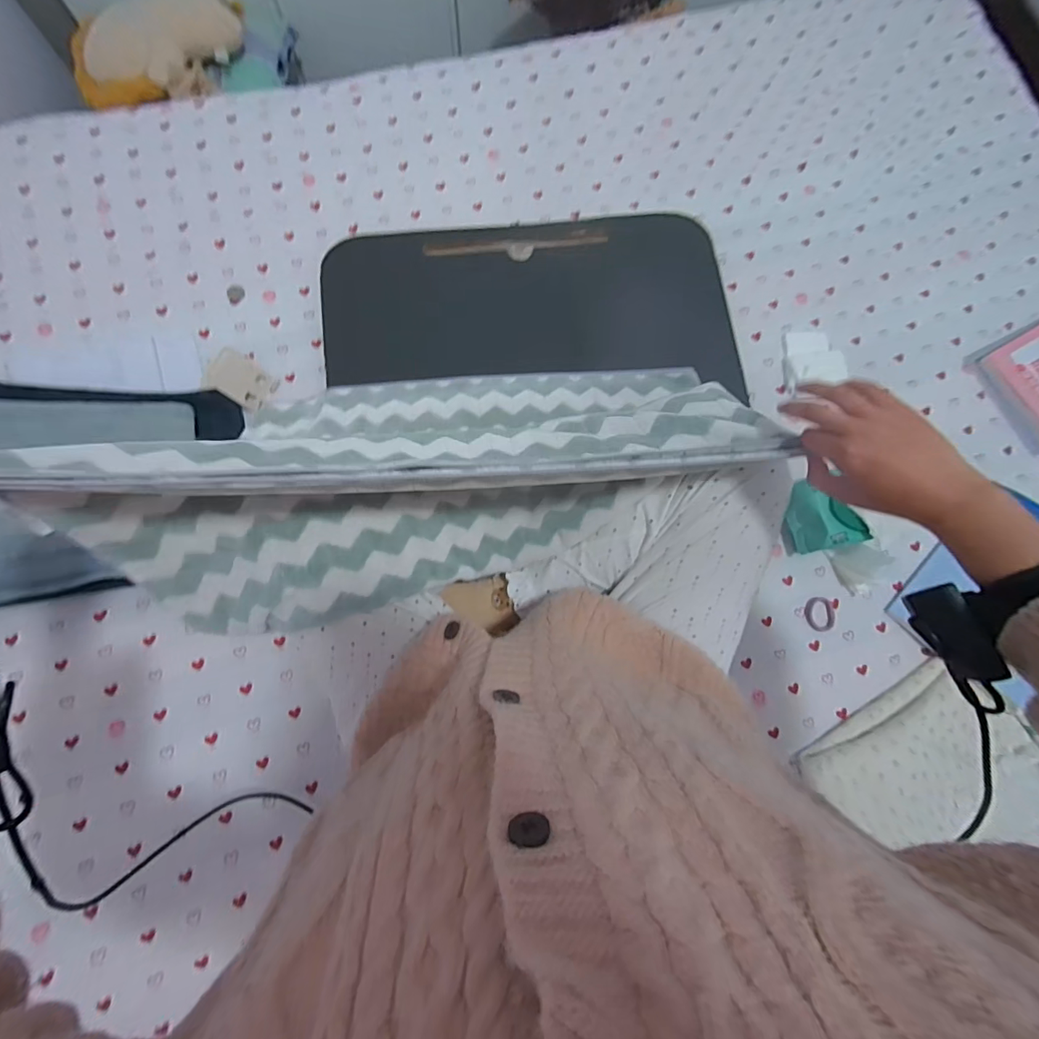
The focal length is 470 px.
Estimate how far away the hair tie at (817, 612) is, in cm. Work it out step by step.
Endpoints: (819, 596), (819, 632)
Actual span ~ 5.0 cm
Apparent span = 632 - 596 = 36 px
Distance from the camera = focal length * actual span / apparent span = 470 * 5.0 / 36 = 65.3 cm
